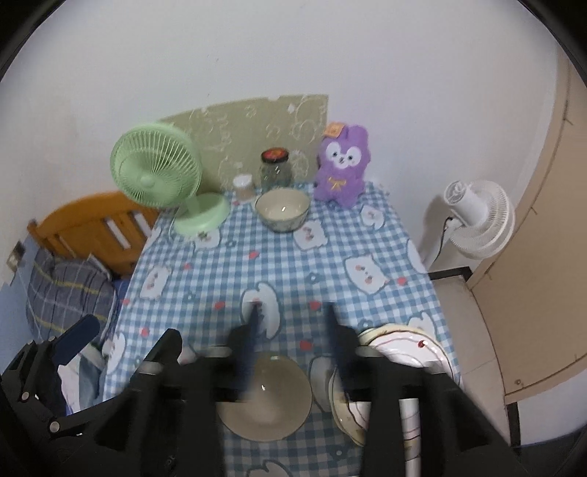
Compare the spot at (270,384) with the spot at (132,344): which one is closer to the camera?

It's the spot at (270,384).

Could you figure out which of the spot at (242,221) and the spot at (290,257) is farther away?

Looks like the spot at (242,221).

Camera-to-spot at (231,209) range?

About 614 millimetres.

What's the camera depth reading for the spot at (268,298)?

430 millimetres.

